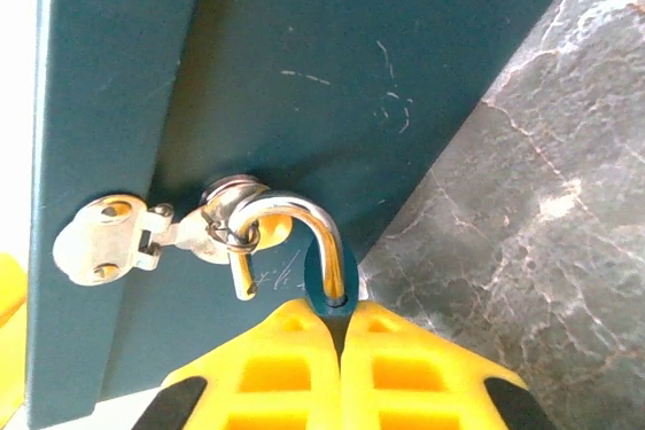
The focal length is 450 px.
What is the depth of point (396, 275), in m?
0.110
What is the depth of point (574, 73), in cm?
7.5
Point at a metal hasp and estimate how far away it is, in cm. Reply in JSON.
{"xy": [114, 236], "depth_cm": 6.8}
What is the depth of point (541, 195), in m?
0.079
